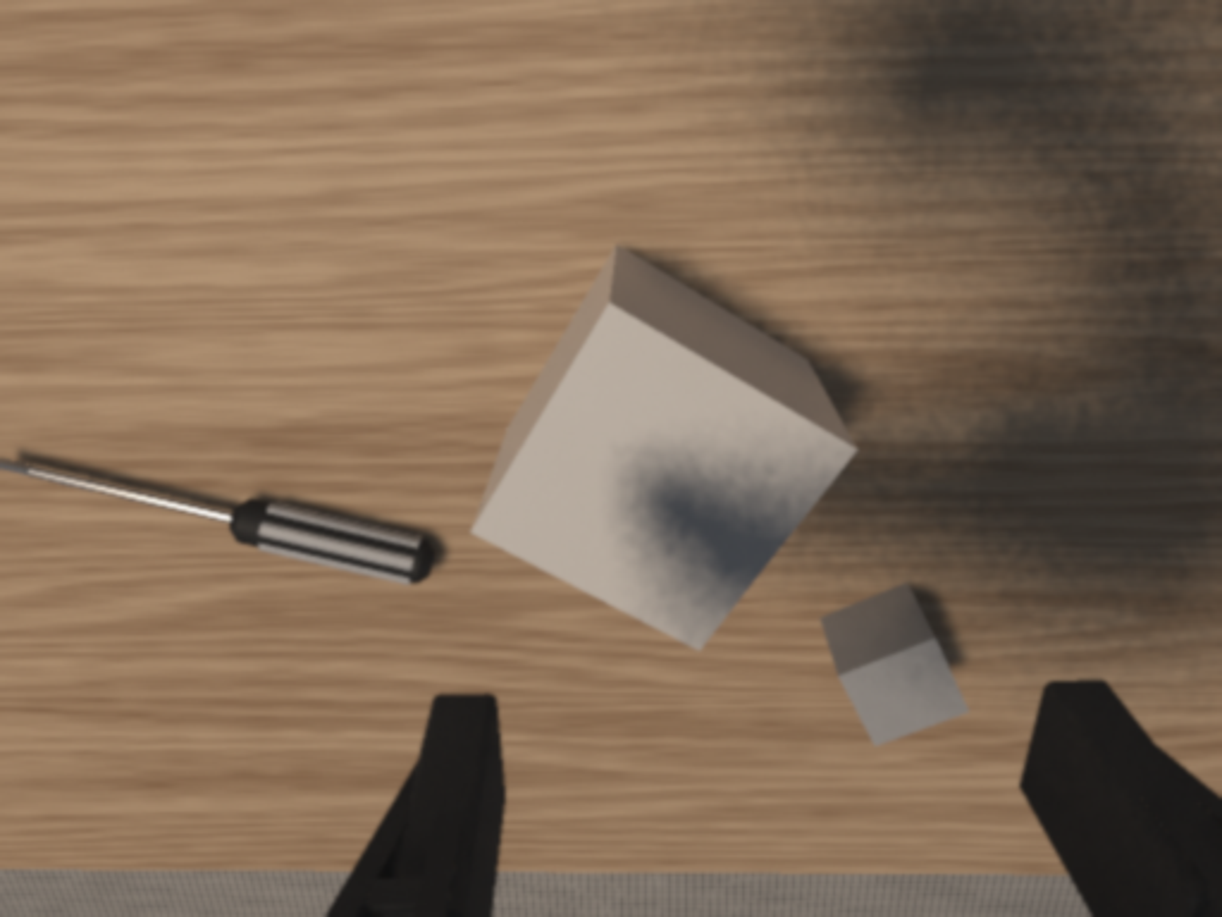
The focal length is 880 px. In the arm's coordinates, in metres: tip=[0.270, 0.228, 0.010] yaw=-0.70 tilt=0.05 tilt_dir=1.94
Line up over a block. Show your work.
Block: at (662, 452)
Spot straight below the gripper: (714, 459)
Offset right in the image ≈ -0.011 m
Offset up in the image ≈ 0.002 m
Image right, in the arm's axes = (cos(yaw), sin(yaw)) = (cos(-0.70), sin(-0.70)) = (0.765, -0.644)
Image up, in the arm's axes = (-sin(yaw), cos(yaw)) = (0.644, 0.765)
Move = offset right * image right + offset up * image up = -0.011 * (0.765, -0.644) + 0.002 * (0.644, 0.765) = (-0.007, 0.009) m
Target = tip + move = (0.270, 0.228) + (-0.007, 0.009) = (0.263, 0.237) m
Length of the move = sqrt((-0.007)^2 + 0.009^2) = 0.011 m
Lined up already (within 0.02 m)? 0.011 < 0.02, so yes
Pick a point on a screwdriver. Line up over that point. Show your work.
Screwdriver: at (282, 528)
Spot straight below the gripper: (714, 459)
Offset right in the image ≈ -0.119 m
Offset up in the image ≈ -0.043 m
Image right, in the arm's axes = (cos(yaw), sin(yaw)) = (cos(-0.70), sin(-0.70)) = (0.765, -0.644)
Image up, in the arm's axes = (-sin(yaw), cos(yaw)) = (0.644, 0.765)
Move = offset right * image right + offset up * image up = -0.119 * (0.765, -0.644) + (-0.043) * (0.644, 0.765) = (-0.119, 0.044) m
Target = tip + move = (0.270, 0.228) + (-0.119, 0.044) = (0.151, 0.272) m
Length of the move = sqrt((-0.119)^2 + 0.044^2) = 0.127 m
Lined up already (within 0.02 m)? 0.127 >= 0.02, so no
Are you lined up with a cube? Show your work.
Cube: at (891, 665)
Spot straight below the gripper: (714, 459)
Offset right in the image ≈ 0.055 m
Offset up in the image ≈ -0.078 m
Image right, in the arm's axes = (cos(yaw), sin(yaw)) = (cos(-0.70), sin(-0.70)) = (0.765, -0.644)
Image up, in the arm's axes = (-sin(yaw), cos(yaw)) = (0.644, 0.765)
Move = offset right * image right + offset up * image up = 0.055 * (0.765, -0.644) + (-0.078) * (0.644, 0.765) = (-0.008, -0.095) m
Target = tip + move = (0.270, 0.228) + (-0.008, -0.095) = (0.262, 0.133) m
Length of the move = sqrt((-0.008)^2 + (-0.095)^2) = 0.095 m
Lined up (within 0.02 m)? 0.095 >= 0.02, so no
